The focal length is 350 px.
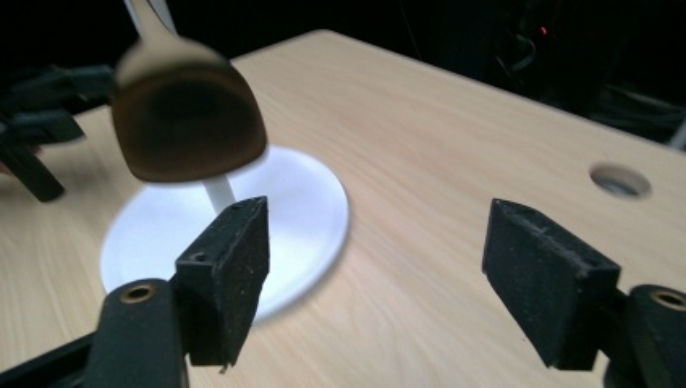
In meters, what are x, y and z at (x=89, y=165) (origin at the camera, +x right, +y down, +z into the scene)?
(-0.284, -0.031, 0.392)

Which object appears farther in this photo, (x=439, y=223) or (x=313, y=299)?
(x=439, y=223)

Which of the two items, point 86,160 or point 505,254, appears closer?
point 505,254

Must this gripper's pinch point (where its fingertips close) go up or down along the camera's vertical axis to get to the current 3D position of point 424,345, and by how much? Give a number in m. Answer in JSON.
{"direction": "down", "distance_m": 0.093}

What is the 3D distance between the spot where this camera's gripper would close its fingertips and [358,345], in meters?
0.152

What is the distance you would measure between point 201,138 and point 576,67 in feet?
5.412

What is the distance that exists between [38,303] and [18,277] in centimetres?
4.0

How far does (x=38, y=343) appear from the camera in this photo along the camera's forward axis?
24.4cm

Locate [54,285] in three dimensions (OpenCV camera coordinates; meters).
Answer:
(-0.230, 0.073, 0.279)

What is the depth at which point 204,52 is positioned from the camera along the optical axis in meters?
0.197

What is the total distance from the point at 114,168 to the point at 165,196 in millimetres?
103

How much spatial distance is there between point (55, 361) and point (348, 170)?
1.032ft

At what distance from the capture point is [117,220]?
311mm

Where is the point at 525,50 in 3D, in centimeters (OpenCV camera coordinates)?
(74.5, -58.3, 142.5)

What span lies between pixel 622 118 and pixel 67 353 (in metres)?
1.834

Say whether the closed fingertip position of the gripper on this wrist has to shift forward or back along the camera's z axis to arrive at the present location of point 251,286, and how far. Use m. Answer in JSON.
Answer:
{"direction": "back", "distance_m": 0.030}

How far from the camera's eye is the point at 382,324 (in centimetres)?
24.1

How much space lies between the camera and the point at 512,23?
54.83 inches

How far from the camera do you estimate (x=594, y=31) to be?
4.339 feet

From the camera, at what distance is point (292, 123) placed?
0.432 m

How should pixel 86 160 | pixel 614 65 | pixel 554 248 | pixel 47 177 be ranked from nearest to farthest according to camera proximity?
pixel 554 248, pixel 47 177, pixel 86 160, pixel 614 65

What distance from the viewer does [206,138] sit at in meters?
0.217

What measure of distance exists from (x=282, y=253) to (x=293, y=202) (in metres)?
0.057

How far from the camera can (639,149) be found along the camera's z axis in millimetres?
364

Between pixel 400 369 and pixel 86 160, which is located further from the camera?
pixel 86 160

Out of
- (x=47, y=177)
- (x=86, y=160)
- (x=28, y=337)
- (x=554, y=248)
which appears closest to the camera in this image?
(x=554, y=248)

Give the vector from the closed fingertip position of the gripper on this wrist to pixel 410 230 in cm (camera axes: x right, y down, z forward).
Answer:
(4.9, 2.5, 19.0)
